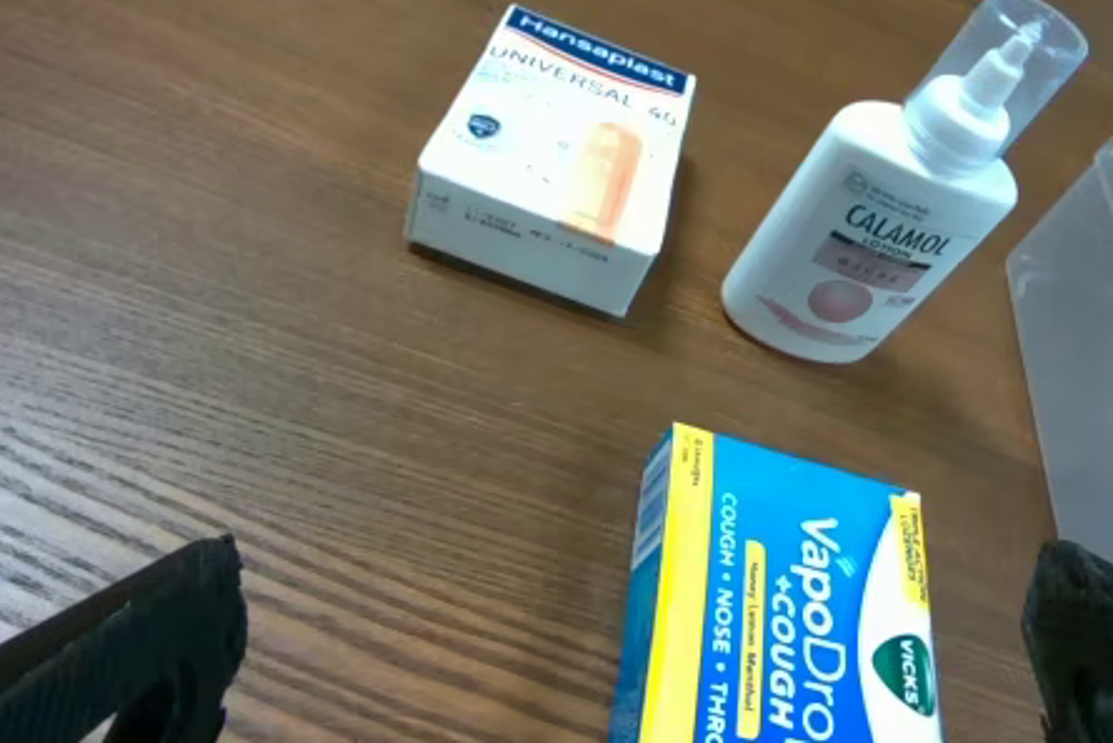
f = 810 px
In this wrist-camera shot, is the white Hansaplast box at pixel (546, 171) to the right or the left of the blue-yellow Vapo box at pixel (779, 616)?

left

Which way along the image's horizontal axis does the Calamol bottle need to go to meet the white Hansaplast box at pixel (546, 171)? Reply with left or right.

left

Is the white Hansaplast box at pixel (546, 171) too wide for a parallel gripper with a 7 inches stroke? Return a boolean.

false

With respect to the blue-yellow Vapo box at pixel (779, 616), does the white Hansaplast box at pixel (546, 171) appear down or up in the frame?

up

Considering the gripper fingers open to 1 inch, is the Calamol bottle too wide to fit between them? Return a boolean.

true

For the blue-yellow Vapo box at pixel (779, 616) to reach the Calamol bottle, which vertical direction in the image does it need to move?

up

